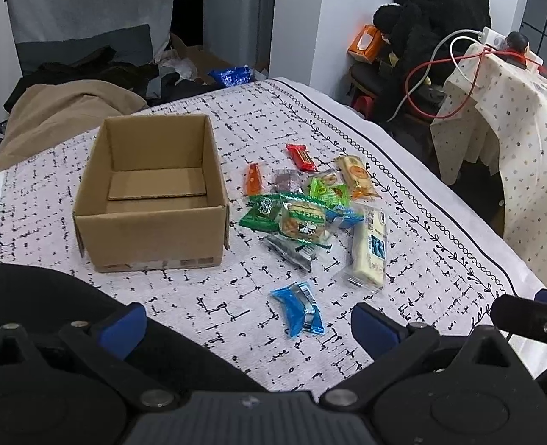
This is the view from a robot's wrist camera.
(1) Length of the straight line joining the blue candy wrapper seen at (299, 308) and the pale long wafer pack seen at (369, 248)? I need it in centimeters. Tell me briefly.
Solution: About 12.0 centimeters, straight-line.
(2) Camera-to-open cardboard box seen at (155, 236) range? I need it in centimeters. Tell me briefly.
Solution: Depth: 29.8 centimeters.
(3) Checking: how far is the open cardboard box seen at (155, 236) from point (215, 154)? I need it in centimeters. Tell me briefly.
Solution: Just about 12.6 centimeters.
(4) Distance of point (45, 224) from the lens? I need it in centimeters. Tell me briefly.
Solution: That's 36.9 centimeters.
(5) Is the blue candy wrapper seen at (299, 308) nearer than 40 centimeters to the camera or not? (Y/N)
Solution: Y
